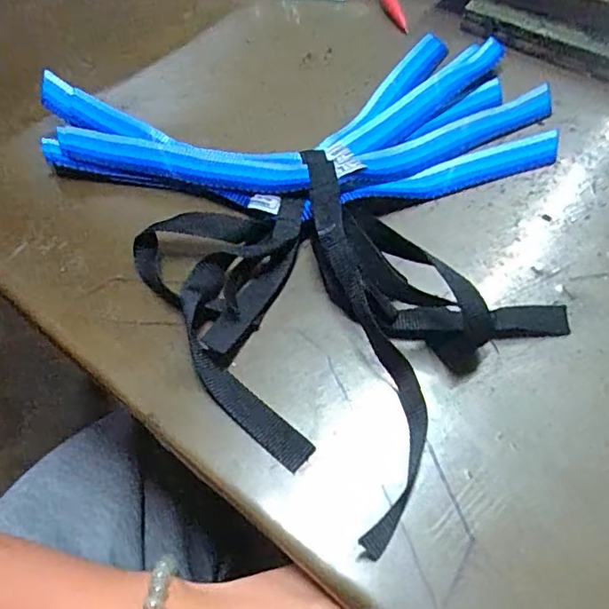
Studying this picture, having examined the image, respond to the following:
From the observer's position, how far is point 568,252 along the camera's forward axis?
318mm

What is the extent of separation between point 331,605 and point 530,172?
28.3 centimetres

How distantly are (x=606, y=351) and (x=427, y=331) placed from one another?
93 millimetres

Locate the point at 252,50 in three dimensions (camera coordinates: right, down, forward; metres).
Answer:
(-0.044, -0.214, 0.457)

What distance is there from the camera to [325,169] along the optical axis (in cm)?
33.6

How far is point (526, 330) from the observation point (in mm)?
292

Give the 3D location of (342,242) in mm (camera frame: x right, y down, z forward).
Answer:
(20, -33, 294)

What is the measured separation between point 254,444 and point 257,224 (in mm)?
131

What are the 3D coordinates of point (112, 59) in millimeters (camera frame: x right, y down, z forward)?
(-265, -339, 751)

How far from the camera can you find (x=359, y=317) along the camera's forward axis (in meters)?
0.298

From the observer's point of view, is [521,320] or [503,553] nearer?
[503,553]

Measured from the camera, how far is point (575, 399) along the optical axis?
10.69 inches

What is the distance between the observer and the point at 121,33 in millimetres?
659

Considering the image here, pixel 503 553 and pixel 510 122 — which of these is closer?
pixel 503 553

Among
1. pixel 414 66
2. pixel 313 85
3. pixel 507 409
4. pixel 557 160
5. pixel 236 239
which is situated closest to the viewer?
pixel 507 409

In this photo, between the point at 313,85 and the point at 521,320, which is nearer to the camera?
the point at 521,320

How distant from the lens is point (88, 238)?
350 millimetres

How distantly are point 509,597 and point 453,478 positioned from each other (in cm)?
5.2

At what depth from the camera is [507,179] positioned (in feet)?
1.166

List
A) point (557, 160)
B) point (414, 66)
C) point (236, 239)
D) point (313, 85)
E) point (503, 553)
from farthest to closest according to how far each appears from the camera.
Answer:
point (313, 85)
point (414, 66)
point (557, 160)
point (236, 239)
point (503, 553)

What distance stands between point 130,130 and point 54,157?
60 mm

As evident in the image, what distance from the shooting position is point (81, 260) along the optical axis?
0.342m

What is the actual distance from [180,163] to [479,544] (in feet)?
0.935
